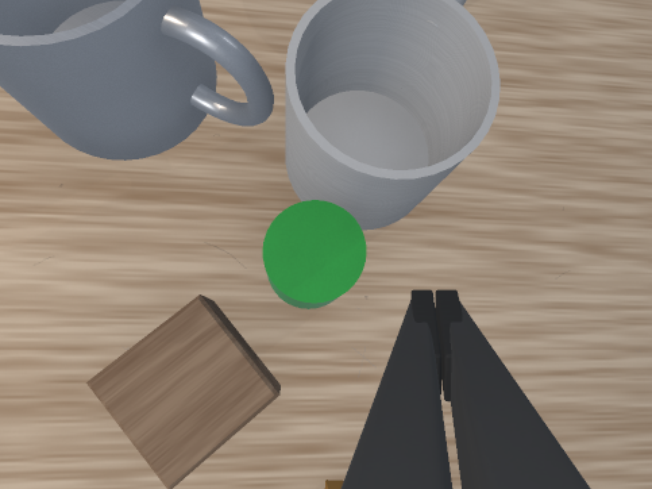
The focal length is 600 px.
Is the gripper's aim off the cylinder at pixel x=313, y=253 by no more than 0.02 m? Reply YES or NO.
NO.
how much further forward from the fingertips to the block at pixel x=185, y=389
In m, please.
Still 0.041 m.
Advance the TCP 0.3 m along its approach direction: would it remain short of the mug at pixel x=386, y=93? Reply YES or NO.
NO.
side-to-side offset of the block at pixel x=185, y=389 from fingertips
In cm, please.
8.4 cm to the left, approximately.
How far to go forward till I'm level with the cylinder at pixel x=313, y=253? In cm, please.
Approx. 6.7 cm.
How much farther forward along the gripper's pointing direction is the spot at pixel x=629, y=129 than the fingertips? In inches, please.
7.0 in.
